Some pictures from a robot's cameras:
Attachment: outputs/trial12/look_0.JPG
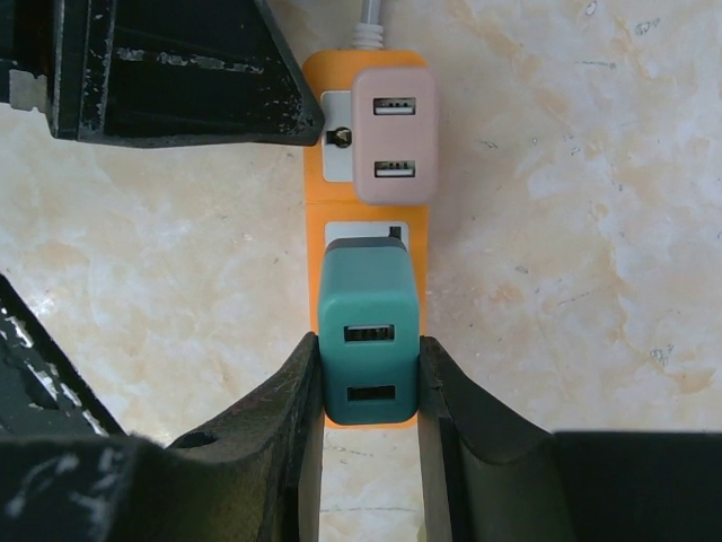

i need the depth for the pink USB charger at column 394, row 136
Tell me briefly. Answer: 14.2 centimeters, roughly.
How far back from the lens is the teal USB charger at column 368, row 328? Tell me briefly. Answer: The camera is 12.1 centimeters from the teal USB charger at column 368, row 328.
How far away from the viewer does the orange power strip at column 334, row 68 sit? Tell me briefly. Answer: Roughly 18.0 centimeters.
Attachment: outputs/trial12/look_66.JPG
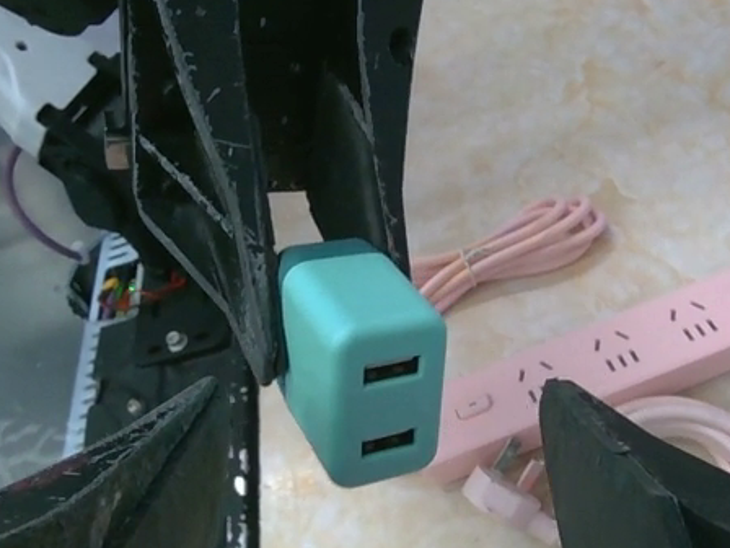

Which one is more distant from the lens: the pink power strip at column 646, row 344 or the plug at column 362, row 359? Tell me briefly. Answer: The pink power strip.
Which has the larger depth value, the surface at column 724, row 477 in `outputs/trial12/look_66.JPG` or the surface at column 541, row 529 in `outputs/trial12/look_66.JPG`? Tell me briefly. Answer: I think the surface at column 541, row 529 in `outputs/trial12/look_66.JPG`.
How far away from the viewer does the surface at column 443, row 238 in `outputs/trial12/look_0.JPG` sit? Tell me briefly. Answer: The depth is 22.6 centimeters.
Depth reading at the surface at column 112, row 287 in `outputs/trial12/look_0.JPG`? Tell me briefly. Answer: Its depth is about 24.0 centimeters.
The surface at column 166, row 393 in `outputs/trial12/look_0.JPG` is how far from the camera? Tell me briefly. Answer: The surface at column 166, row 393 in `outputs/trial12/look_0.JPG` sits about 25.4 centimeters away.
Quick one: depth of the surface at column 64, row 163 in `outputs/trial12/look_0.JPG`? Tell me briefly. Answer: Maybe 22.5 centimeters.
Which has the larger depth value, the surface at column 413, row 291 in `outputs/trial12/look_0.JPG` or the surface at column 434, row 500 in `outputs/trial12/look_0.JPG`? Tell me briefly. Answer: The surface at column 413, row 291 in `outputs/trial12/look_0.JPG`, it's more distant.
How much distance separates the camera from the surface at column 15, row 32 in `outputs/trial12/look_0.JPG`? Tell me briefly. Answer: Looks like 11.8 centimeters.
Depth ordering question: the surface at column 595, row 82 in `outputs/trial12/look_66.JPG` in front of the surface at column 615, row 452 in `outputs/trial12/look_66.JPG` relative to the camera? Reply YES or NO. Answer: NO
